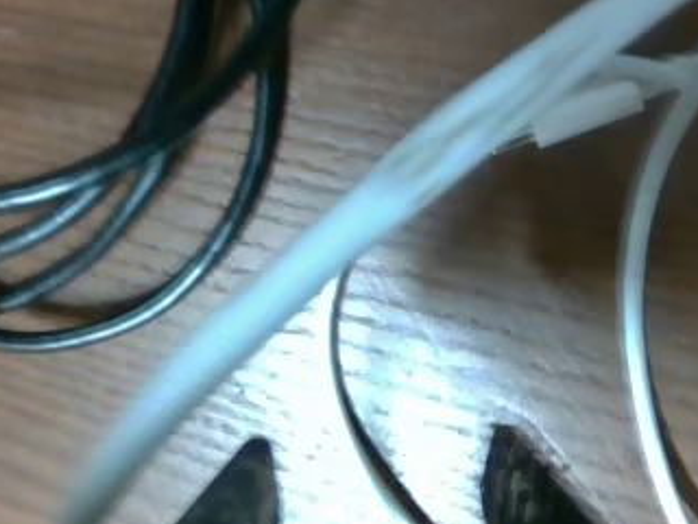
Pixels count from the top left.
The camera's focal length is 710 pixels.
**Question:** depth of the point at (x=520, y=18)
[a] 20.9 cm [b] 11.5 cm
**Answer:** b

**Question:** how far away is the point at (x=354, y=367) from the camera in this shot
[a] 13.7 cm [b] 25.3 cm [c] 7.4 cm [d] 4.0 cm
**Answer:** a

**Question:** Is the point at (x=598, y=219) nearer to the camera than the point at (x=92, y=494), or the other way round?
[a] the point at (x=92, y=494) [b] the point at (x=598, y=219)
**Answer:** b

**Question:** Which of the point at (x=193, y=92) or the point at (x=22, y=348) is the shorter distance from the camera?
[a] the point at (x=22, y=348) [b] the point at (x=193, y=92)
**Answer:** b

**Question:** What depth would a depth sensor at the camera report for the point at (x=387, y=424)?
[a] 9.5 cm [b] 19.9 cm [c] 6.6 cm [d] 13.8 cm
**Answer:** d

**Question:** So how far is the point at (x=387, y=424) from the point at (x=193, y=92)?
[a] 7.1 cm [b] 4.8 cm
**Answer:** a

